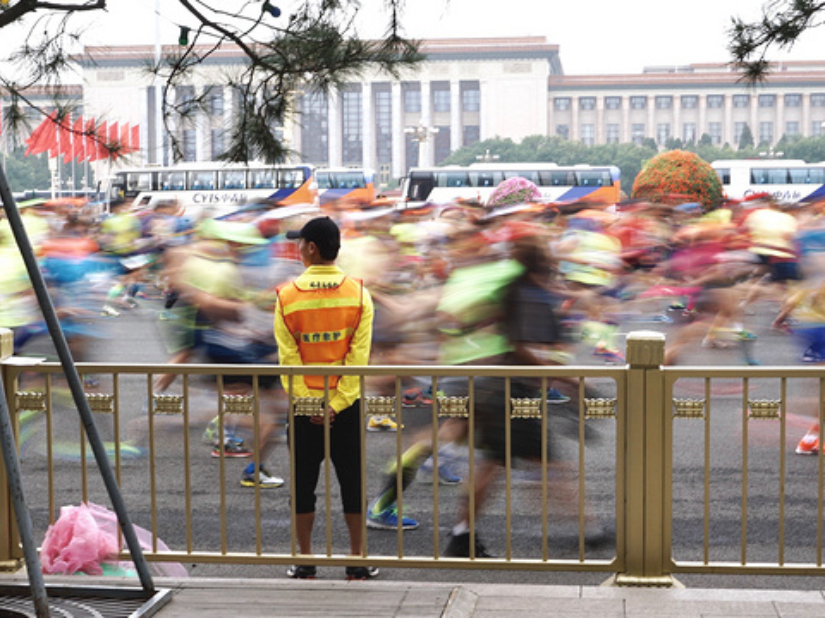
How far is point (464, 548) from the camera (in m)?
6.22
